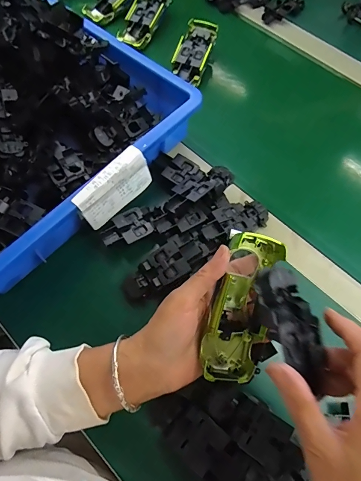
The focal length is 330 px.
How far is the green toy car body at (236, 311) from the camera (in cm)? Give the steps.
Edges: (262, 234), (222, 381)
Physical size ≈ 13.9 cm
Size in pixels = sqrt((262 - 222)^2 + (381 - 234)^2) = 152 px
Distance = focal length * physical size / size in pixels = 330 * 13.9 / 152 = 30.2 cm
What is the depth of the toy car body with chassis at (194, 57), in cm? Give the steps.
Edges: (205, 20), (182, 79)
Physical size ≈ 10.7 cm
Size in pixels = sqrt((205 - 182)^2 + (79 - 20)^2) = 63 px
Distance = focal length * physical size / size in pixels = 330 * 10.7 / 63 = 56.0 cm
